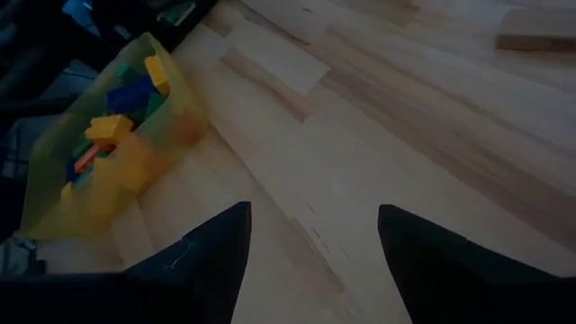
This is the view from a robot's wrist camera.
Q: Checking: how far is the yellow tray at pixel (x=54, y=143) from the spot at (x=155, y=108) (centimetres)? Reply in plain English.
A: The estimated distance from the spot at (x=155, y=108) to the yellow tray at pixel (x=54, y=143) is 20.6 cm.
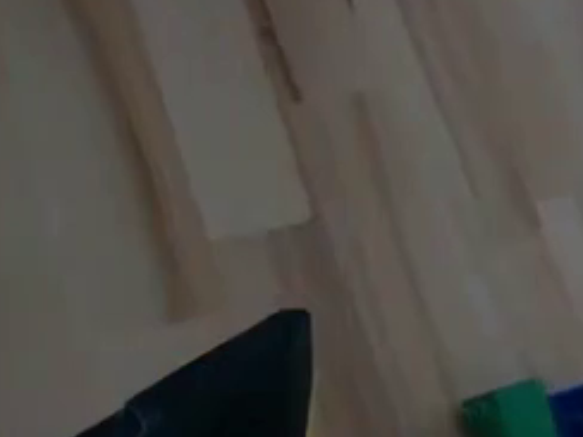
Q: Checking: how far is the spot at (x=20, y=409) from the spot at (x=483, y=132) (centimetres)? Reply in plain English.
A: The estimated distance from the spot at (x=483, y=132) to the spot at (x=20, y=409) is 21.2 cm.
